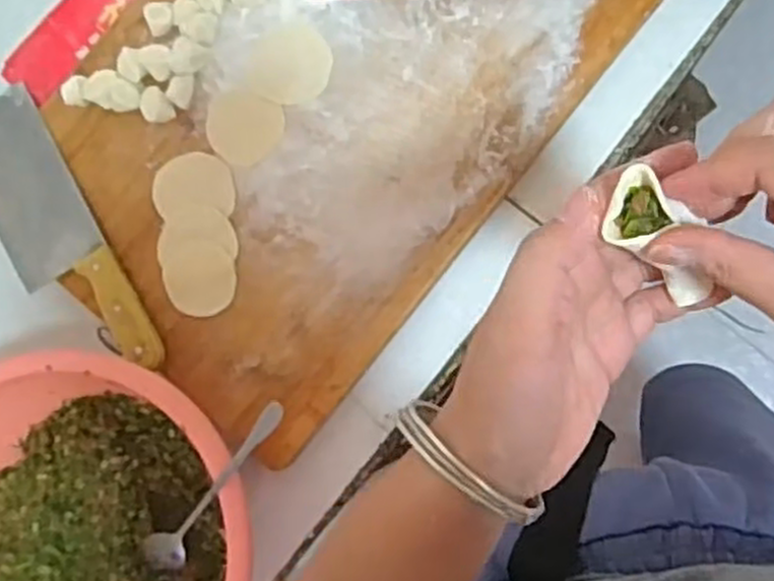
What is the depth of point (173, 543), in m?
0.556
